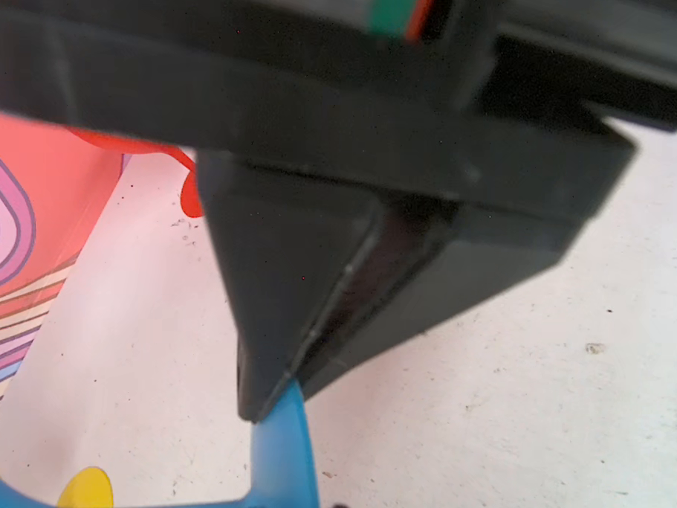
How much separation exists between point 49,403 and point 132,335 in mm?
117

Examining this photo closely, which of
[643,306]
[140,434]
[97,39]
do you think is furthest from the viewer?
[140,434]

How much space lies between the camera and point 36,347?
51.4 cm

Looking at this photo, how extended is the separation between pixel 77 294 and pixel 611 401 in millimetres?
489

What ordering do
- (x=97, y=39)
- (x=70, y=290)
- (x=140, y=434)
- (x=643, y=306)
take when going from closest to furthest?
(x=97, y=39), (x=643, y=306), (x=140, y=434), (x=70, y=290)

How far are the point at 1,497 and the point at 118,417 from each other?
33.6 centimetres

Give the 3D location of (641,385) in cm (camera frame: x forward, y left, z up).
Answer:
(23.4, -13.1, -5.4)

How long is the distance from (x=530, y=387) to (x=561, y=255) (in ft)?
0.678

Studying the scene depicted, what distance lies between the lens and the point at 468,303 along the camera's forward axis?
0.246 feet

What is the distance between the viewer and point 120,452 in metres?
0.379

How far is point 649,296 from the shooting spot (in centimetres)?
24.8

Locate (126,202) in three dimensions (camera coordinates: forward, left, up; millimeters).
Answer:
(542, 241, 54)

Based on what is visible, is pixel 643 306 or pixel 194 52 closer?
pixel 194 52

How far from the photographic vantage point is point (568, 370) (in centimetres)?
25.1

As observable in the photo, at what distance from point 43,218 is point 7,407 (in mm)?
200

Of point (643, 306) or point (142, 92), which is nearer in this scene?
point (142, 92)

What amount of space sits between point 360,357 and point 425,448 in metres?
0.198

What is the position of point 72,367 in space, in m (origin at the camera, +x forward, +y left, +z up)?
(0.462, 0.261, -0.104)

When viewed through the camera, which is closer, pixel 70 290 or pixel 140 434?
pixel 140 434

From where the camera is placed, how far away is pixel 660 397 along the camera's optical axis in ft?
0.753

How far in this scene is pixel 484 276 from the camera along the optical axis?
0.070m

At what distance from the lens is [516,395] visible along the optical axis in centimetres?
25.7

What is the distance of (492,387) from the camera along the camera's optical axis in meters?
0.265
